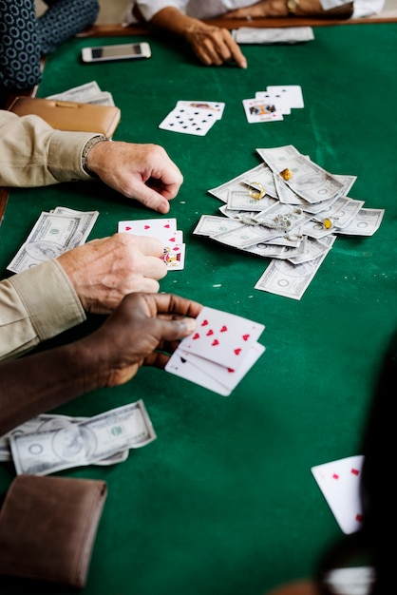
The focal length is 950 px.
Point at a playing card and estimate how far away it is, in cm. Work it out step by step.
Location: (222, 337)
Edges: (182, 339), (257, 337)
Span in the image = √((257 - 182)² + (339 - 337)²) = 75 px
Real span ≈ 7.9 cm
Depth = focal length × real span / span in the image = 950 × 7.9 / 75 = 100.1 cm
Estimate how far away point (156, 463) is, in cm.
92.4
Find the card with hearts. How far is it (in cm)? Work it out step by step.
Location: (342, 490)
Edges: (336, 460), (351, 532)
Span in the image = √((351 - 336)² + (532 - 460)²) = 74 px
Real span ≈ 7.0 cm
Depth = focal length × real span / span in the image = 950 × 7.0 / 74 = 89.9 cm
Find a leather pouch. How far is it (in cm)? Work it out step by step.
Location: (69, 114)
Edges: (10, 105), (118, 123)
Span in the image = √((118 - 10)² + (123 - 105)²) = 109 px
Real span ≈ 15.5 cm
Depth = focal length × real span / span in the image = 950 × 15.5 / 109 = 135.1 cm
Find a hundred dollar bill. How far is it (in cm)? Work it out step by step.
Location: (84, 441)
Edges: (13, 460), (150, 422)
Span in the image = √((150 - 13)² + (460 - 422)²) = 142 px
Real span ≈ 14.0 cm
Depth = focal length × real span / span in the image = 950 × 14.0 / 142 = 93.7 cm
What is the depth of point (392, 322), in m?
1.044
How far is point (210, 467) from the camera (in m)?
0.919
